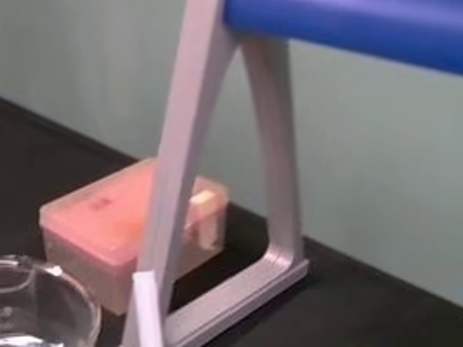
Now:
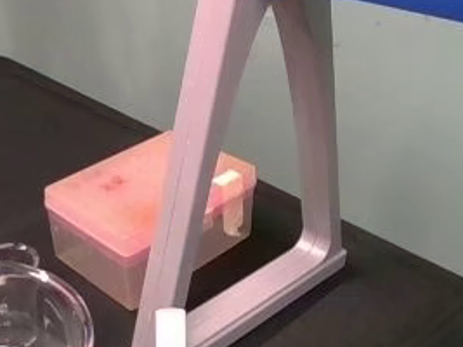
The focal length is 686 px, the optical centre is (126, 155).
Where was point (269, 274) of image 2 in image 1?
[241, 281]
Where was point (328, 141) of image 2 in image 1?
[289, 162]
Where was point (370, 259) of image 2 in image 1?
[329, 269]
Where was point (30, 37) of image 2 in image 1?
[9, 75]
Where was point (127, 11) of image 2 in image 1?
[103, 51]
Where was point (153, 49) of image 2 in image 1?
[128, 86]
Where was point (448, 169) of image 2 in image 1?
[400, 194]
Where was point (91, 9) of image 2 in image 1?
[68, 49]
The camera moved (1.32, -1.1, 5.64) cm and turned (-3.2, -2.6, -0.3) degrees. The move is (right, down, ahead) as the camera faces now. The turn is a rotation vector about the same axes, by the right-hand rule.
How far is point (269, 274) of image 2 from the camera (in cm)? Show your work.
Match in image 1: (241, 281)
Lens distortion: small
Corrected for the turn = (241, 281) rotated by (3.2, 2.6, 0.3) degrees = (272, 243)
Shift in y = 243 - 274 = -31 px
Pixels from centre = 243 - 155 = 88 px
Depth = (focal length * move down - pixels from centre * move ahead) / shift = (686 * (-1.1) - 88 * 5.64) / (-31) = (-754.6 - 496.32) / (-31) = -1250.92 / (-31) = 40.4 cm
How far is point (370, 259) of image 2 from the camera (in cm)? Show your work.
Match in image 1: (329, 269)
Lens distortion: small
Corrected for the turn = (329, 269) rotated by (3.2, 2.6, 0.3) degrees = (361, 232)
Shift in y = 232 - 259 = -27 px
Pixels from centre = 232 - 155 = 77 px
Depth = (focal length * move down - pixels from centre * move ahead) / shift = (686 * (-1.1) - 77 * 5.64) / (-27) = (-754.6 - 434.28) / (-27) = -1188.88 / (-27) = 44.0 cm
